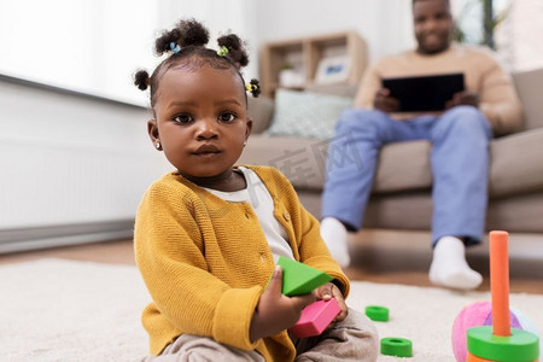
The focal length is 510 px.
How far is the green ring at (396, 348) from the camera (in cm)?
75.7
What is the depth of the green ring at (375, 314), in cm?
96.4
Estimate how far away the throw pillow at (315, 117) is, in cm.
205.5
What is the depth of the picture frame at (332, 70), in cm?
335.0
